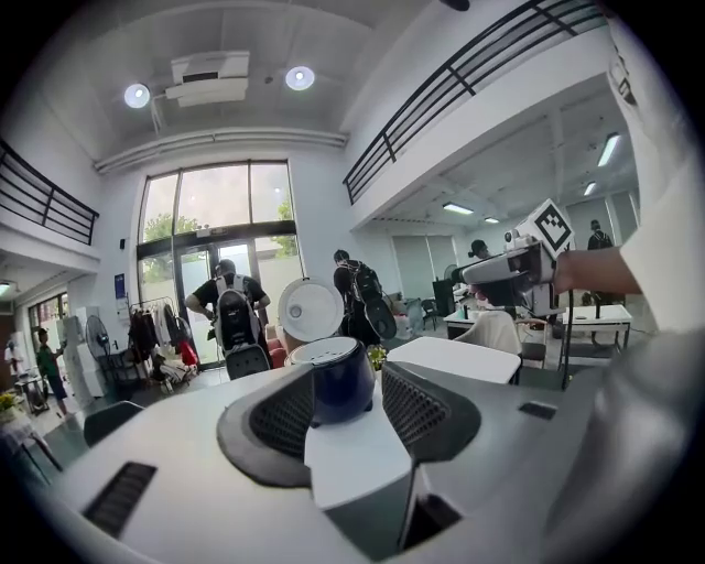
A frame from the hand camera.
> For point (316, 225) and point (274, 359), which is farther from the camera?
point (316, 225)
> how far away is point (331, 156) from the camera in this shot
(Unit: feet) No need to be exact.
approx. 12 ft
> In the actual world, point (371, 249) is how far from point (318, 172) in feet? No need to be exact.
approx. 8 ft
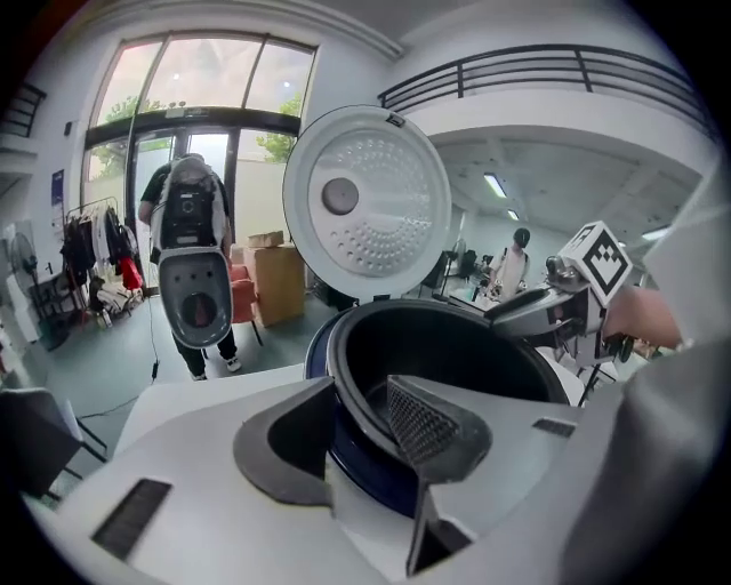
> For point (240, 362) and point (295, 280), which is farther from the camera?
point (295, 280)
> how far away is point (260, 270) from the camera in this shot
(Unit: feet) No need to be exact.
approx. 5 ft
> In the actual world, point (475, 165) is how far from point (436, 272) in feet? No need to be exact.
approx. 9 ft
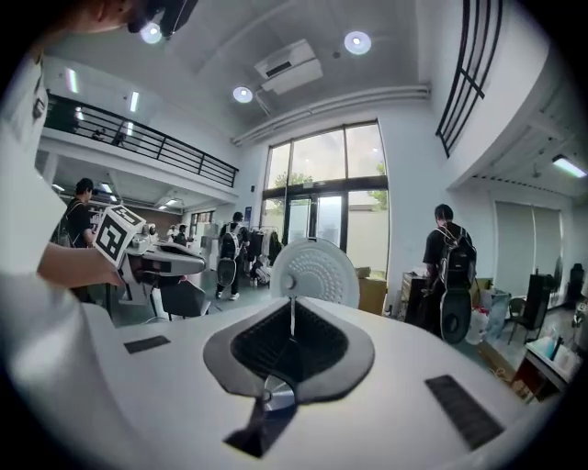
> For point (221, 208) and point (390, 271), which is farther from the camera?
point (221, 208)
> how far away is point (261, 167) from the camera in this shot
(Unit: feet) No need to be exact.
approx. 13 ft
> In the actual world, point (292, 200) is how far from point (389, 121) in feet? No need to be exact.
approx. 11 ft
